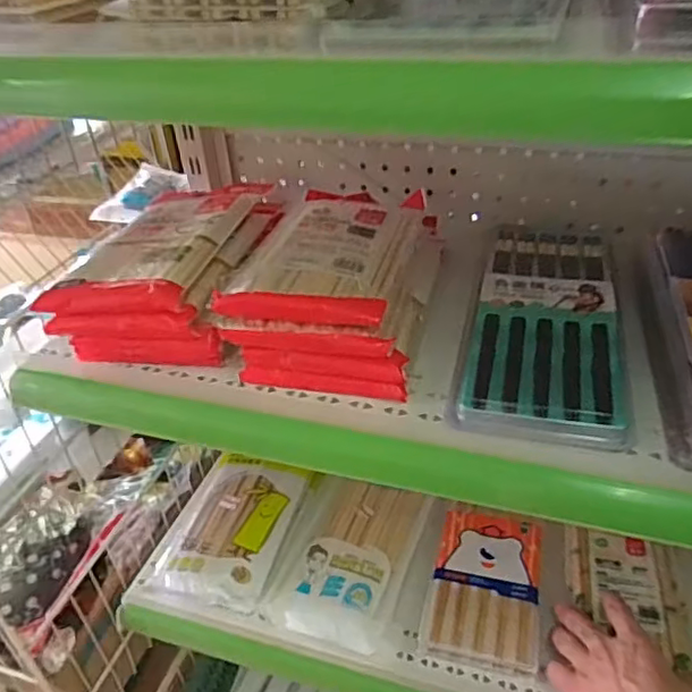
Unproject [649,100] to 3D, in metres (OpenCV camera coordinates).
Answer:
(0.303, -0.245, 0.650)

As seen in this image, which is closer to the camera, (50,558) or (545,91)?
(545,91)

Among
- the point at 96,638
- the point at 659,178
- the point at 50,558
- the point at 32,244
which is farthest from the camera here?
the point at 32,244

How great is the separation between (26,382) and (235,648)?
357mm

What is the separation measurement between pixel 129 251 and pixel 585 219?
1.476 feet

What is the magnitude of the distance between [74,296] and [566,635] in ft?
1.740

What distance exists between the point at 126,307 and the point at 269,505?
0.348m

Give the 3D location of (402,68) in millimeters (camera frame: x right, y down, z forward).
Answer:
(73, -361, 846)

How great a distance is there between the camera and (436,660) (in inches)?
25.11

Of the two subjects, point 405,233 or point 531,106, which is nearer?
point 405,233

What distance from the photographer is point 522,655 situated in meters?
0.618

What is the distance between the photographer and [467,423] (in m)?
0.432

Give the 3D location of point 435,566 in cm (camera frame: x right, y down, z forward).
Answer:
(9.6, 23.7, 70.0)

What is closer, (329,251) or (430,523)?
(329,251)

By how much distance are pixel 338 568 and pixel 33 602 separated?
40.5 cm

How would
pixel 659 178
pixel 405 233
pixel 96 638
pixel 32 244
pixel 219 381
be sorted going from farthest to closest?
pixel 32 244, pixel 96 638, pixel 659 178, pixel 405 233, pixel 219 381

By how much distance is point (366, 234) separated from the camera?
54.7cm

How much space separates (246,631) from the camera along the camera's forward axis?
2.206 ft

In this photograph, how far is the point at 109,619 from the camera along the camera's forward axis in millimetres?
749

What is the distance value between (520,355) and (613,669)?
0.285 m

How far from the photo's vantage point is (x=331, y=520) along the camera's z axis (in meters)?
0.750

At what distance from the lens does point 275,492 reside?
0.759 meters

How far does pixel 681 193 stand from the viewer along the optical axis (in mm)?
633
